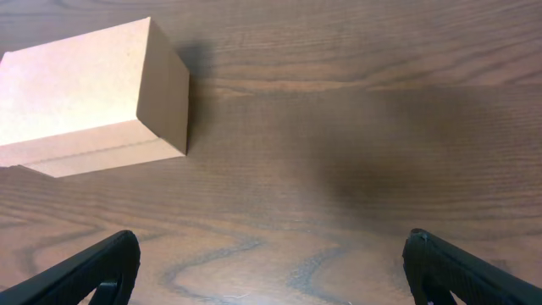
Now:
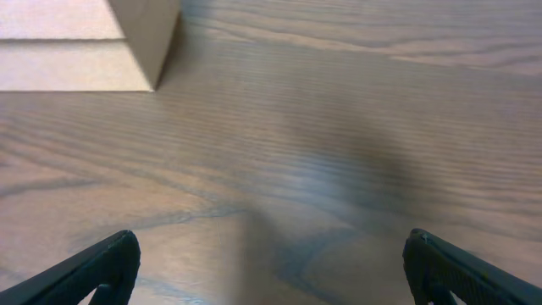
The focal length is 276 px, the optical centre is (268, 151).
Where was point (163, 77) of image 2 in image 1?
[189, 141]
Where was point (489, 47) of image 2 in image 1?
[457, 60]
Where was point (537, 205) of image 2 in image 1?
[486, 211]
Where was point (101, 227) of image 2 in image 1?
[174, 266]
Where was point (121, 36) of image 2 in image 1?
[157, 137]
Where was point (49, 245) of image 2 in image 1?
[146, 281]
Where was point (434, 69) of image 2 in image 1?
[405, 95]
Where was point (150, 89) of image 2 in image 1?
[182, 154]
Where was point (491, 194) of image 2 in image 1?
[449, 206]
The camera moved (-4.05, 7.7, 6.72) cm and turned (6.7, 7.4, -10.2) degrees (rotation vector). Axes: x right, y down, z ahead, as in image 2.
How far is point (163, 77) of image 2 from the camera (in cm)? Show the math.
Match in image 1: (189, 141)
Lens distortion: small
Corrected for the turn = (189, 141) rotated by (-6.7, -7.4, 10.2) degrees = (149, 156)
Disparity in y = 156 − 77 = 79 px
Pixels from centre = 156 − 151 = 5 px
Depth = (focal length × move down − pixels from centre × move ahead) ÷ disparity = (276 × 7.7 − 5 × 6.72) ÷ 79 = (2125.2 − 33.6) ÷ 79 = 2091.6 ÷ 79 = 26.5 cm
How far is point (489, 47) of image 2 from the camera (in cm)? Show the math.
Match in image 1: (457, 60)
Lens distortion: small
Corrected for the turn = (457, 60) rotated by (-6.7, -7.4, 10.2) degrees = (414, 128)
Disparity in y = 128 − 47 = 81 px
Pixels from centre = 128 − 151 = -23 px
Depth = (focal length × move down − pixels from centre × move ahead) ÷ disparity = (276 × 7.7 − (-23) × 6.72) ÷ 81 = (2125.2 − (-154.56)) ÷ 81 = 2279.76 ÷ 81 = 28.1 cm
